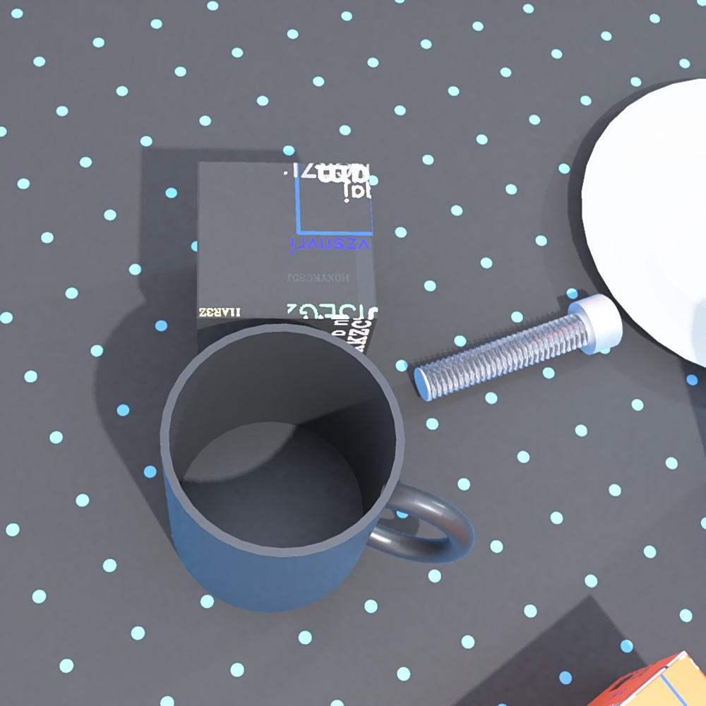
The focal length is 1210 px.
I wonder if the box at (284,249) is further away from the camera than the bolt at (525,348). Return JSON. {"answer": false}
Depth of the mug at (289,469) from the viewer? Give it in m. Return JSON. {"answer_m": 0.515}
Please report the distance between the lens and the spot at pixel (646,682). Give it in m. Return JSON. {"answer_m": 0.430}
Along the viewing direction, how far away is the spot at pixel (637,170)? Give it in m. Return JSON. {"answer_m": 0.584}
